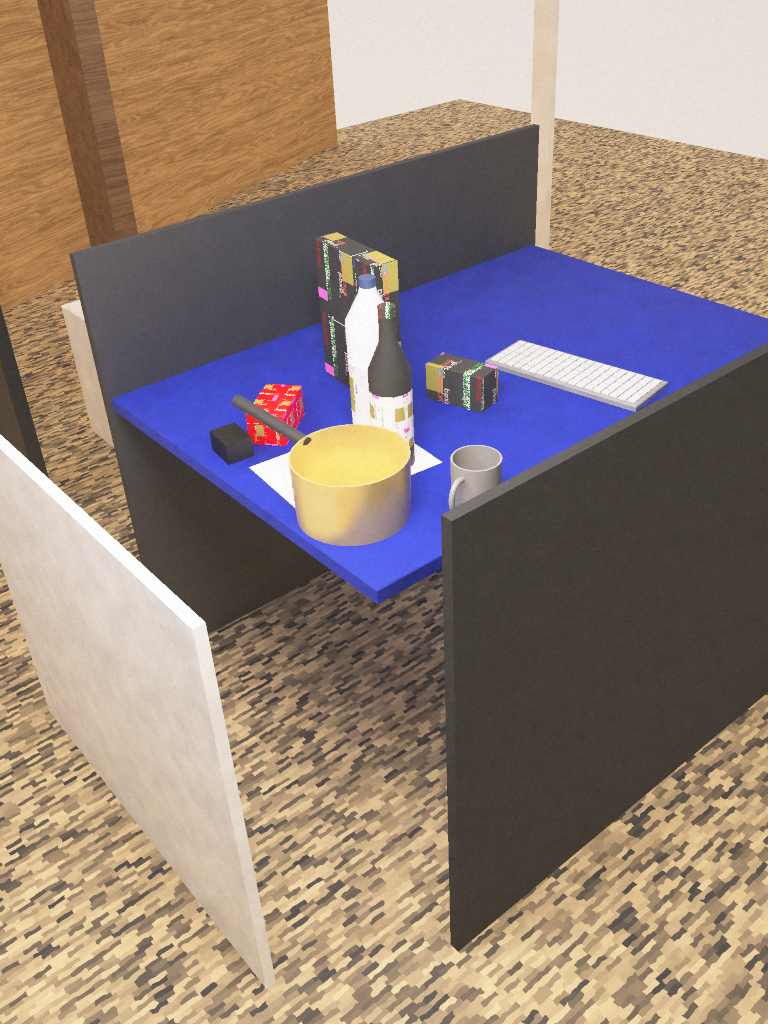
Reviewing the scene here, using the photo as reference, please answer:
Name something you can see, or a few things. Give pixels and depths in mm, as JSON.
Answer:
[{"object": "mug", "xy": [472, 479], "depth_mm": 1608}, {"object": "pot", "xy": [345, 466], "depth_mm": 1757}]

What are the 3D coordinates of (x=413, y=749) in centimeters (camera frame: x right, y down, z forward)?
(6.5, 52.2, 220.1)

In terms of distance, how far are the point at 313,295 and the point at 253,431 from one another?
0.566 m

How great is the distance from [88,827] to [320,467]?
3.098 feet

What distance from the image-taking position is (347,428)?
1.717m

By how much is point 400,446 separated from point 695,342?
860 millimetres

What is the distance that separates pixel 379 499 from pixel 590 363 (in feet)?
2.386

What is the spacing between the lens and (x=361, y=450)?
1.740 meters

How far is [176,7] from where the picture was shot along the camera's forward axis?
497.3 cm

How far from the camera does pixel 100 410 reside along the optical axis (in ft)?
10.928

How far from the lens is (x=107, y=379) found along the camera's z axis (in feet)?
6.802

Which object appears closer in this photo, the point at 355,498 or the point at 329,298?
the point at 355,498

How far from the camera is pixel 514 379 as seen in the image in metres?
2.079

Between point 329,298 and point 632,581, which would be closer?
point 632,581

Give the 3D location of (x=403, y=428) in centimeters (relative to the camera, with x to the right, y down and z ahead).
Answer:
(3.4, -14.6, 175.6)

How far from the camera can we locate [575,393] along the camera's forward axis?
6.592 feet

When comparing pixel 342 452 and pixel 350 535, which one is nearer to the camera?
pixel 350 535

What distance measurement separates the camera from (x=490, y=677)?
1487mm
